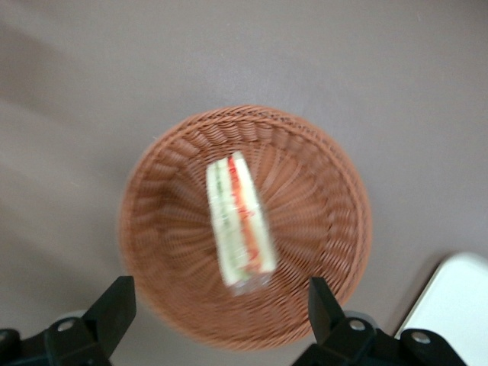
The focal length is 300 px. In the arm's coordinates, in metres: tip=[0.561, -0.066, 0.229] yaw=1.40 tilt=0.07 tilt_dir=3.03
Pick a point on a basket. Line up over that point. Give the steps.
Basket: pixel (307, 182)
Going straight down, the gripper lands at: (233, 228)
Gap right in the image ≈ 0.090 m
Gap up in the image ≈ 0.036 m
Image right, in the arm's axes = (cos(yaw), sin(yaw)) = (cos(1.40), sin(1.40)) = (0.170, 0.985)
Image up, in the arm's axes = (-sin(yaw), cos(yaw)) = (-0.985, 0.170)
Move = gap right × image right + gap up × image up = 0.090 × (0.170, 0.985) + 0.036 × (-0.985, 0.170) = (-0.020, 0.095) m
New position = tip + move = (0.561, -0.066) + (-0.020, 0.095) = (0.541, 0.029) m
Distance to move = √((-0.020)² + 0.095²) = 0.097 m
Already lined up (within 0.02 m)? 0.097 ≥ 0.02, so no
